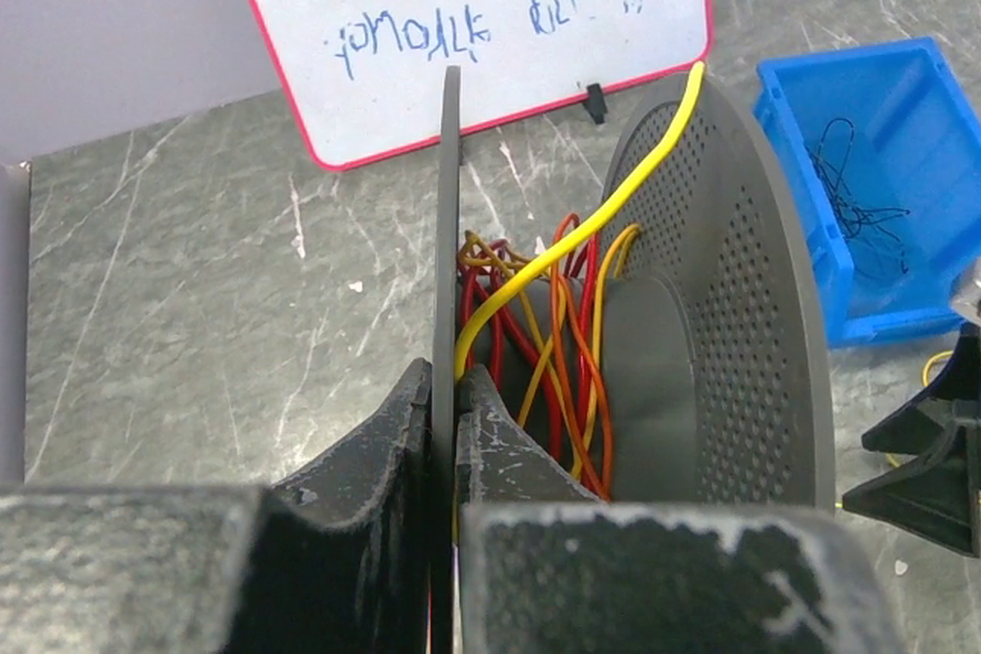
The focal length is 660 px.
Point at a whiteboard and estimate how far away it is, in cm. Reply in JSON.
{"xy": [561, 6], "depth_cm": 62.0}
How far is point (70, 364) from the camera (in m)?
0.617
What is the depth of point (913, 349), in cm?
56.1
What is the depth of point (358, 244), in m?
0.647
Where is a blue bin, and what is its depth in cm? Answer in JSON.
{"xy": [911, 204], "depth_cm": 59.9}
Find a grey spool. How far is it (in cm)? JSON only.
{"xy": [714, 364], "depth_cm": 17.6}
